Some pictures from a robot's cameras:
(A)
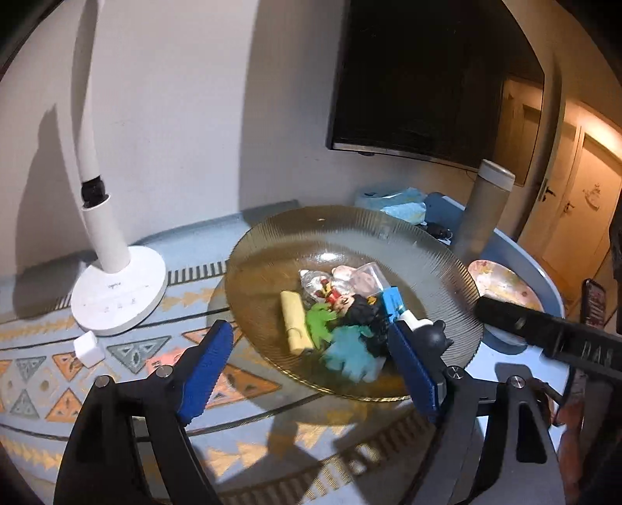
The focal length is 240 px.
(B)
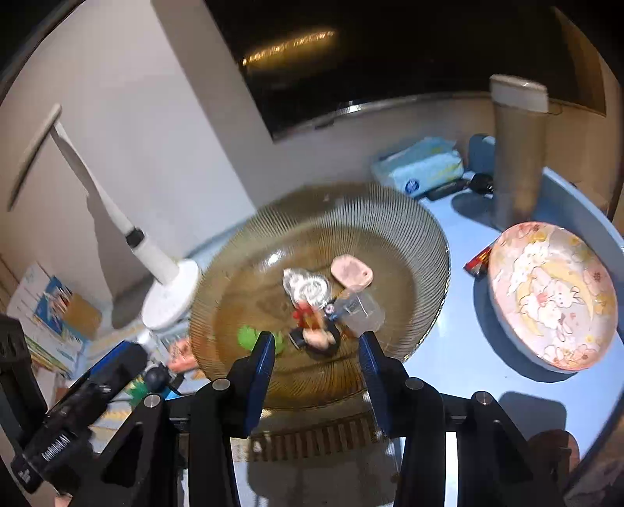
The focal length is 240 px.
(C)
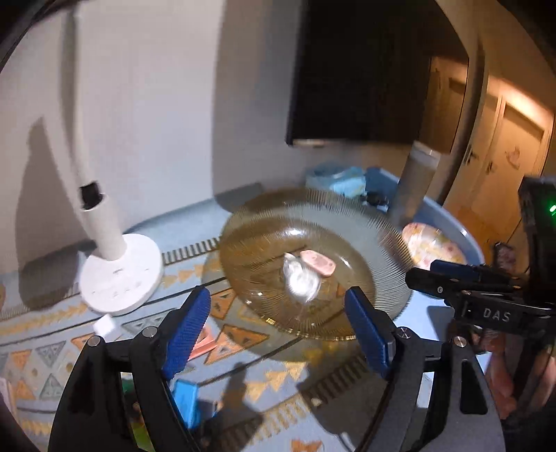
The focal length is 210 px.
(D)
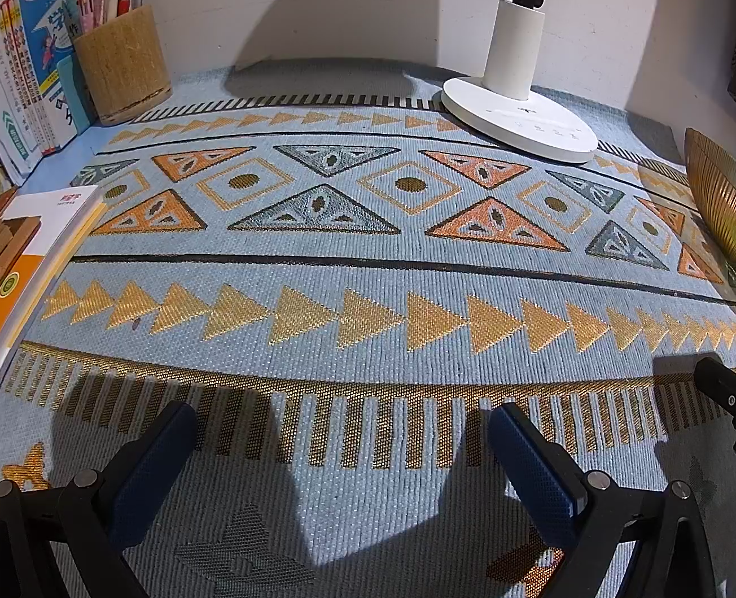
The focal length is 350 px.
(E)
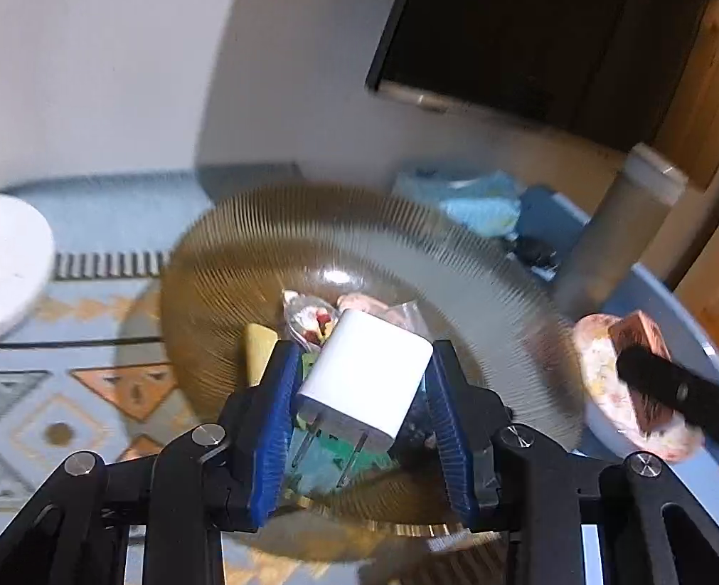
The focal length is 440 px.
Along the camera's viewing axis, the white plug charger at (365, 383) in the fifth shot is 104 mm out.
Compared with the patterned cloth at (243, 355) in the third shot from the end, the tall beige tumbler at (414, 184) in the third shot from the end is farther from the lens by 151 mm.
